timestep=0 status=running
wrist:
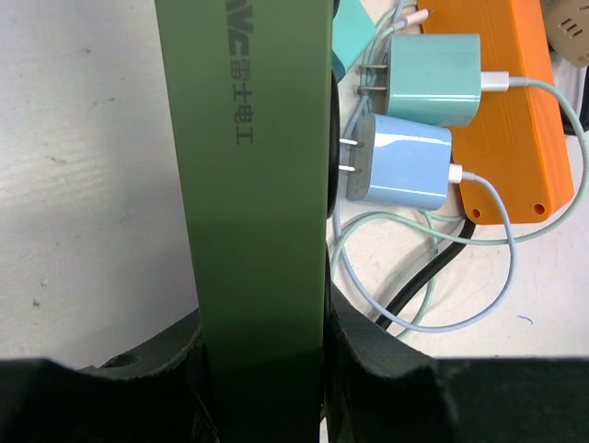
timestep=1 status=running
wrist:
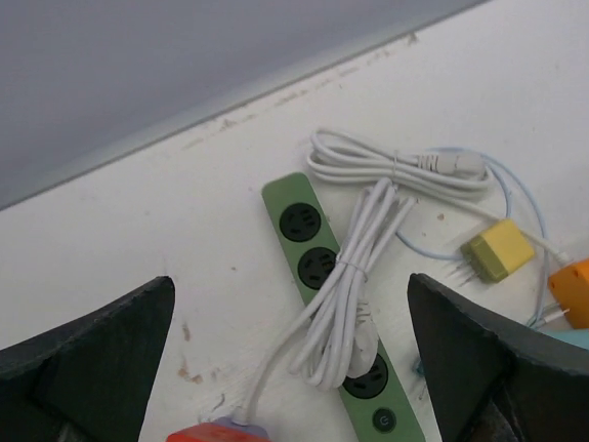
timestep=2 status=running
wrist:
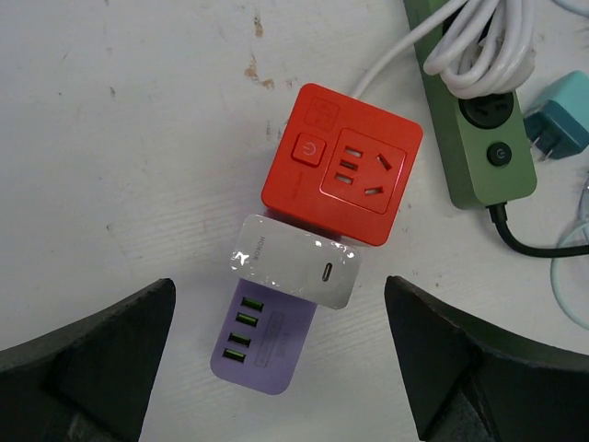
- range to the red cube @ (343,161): 156mm
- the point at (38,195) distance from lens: 229mm
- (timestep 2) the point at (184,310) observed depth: 235mm
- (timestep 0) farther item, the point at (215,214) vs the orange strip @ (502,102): the orange strip @ (502,102)
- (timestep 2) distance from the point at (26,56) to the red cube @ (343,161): 226mm
